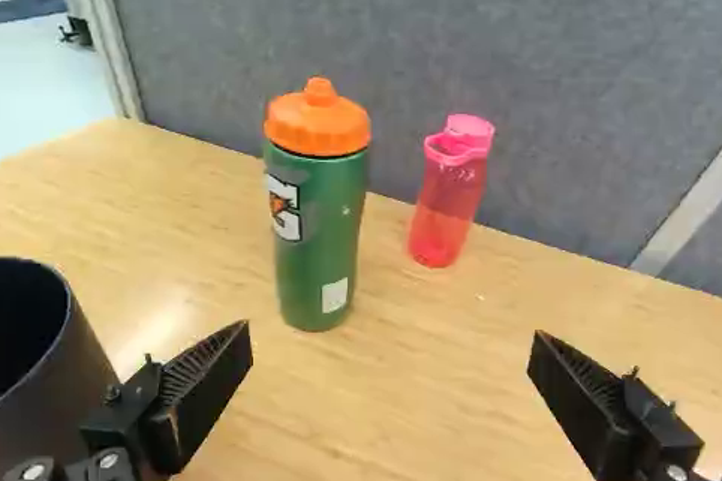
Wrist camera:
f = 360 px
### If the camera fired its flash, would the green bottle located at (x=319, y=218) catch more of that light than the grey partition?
yes

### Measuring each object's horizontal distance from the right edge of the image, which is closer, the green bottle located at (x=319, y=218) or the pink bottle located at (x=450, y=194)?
the pink bottle

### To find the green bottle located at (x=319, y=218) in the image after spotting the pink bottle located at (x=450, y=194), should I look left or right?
left

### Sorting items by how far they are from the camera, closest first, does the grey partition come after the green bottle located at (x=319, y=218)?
yes

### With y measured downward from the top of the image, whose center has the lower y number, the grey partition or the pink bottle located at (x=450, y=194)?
the grey partition

